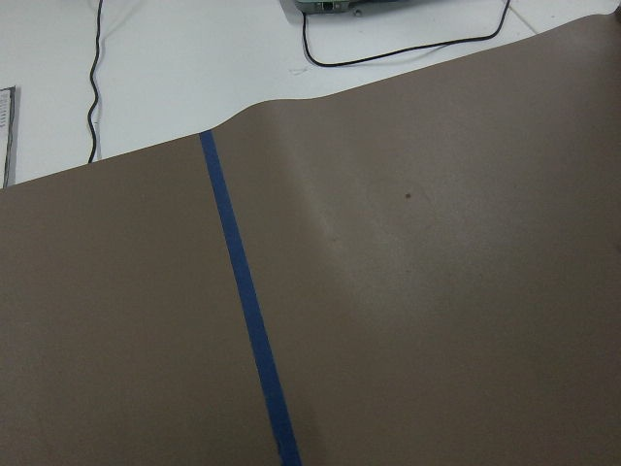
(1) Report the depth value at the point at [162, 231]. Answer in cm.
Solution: 30.9
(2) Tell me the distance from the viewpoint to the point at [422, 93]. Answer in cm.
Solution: 35.7
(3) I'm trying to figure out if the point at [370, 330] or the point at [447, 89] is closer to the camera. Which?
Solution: point at [370, 330]
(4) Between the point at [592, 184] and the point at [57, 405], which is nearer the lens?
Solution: point at [57, 405]
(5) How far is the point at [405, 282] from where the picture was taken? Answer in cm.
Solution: 27.2
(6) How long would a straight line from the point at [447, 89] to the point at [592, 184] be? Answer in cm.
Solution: 12.8
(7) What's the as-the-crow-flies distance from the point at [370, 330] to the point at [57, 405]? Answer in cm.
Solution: 18.0
